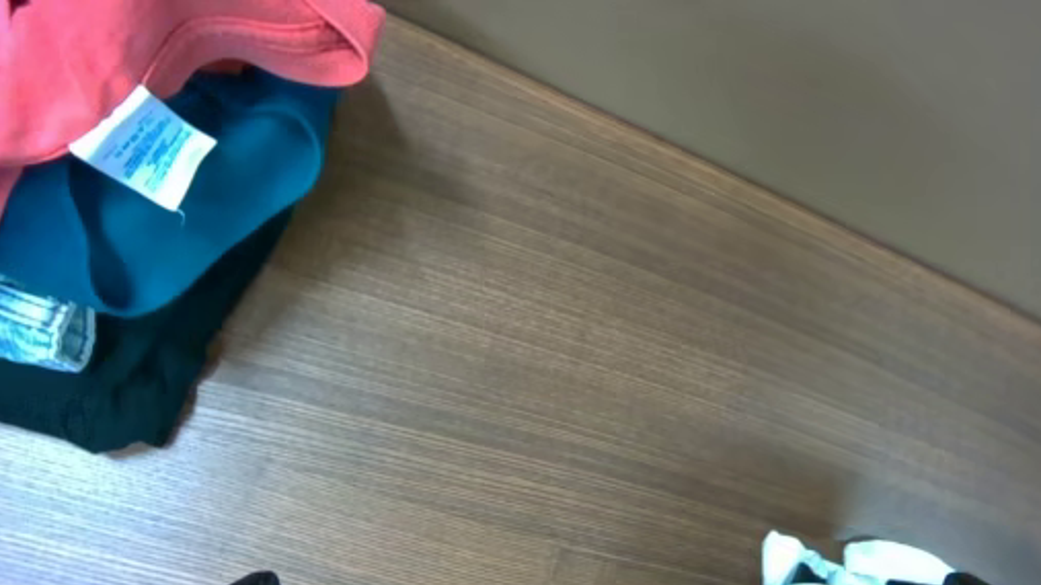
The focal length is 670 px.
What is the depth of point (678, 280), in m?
0.449
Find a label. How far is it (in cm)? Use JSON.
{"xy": [144, 146], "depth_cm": 24.9}
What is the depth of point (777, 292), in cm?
47.2
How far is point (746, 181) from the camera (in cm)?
48.4
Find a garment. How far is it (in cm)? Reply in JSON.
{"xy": [93, 247], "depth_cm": 25.8}
